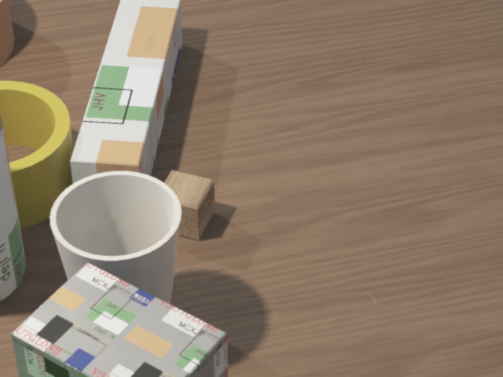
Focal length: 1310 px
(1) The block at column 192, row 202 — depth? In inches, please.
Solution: roughly 31.6 in
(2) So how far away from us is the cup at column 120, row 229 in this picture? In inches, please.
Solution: roughly 29.8 in
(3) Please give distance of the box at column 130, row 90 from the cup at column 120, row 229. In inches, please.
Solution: roughly 5.6 in
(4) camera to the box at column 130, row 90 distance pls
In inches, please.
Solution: roughly 34.2 in
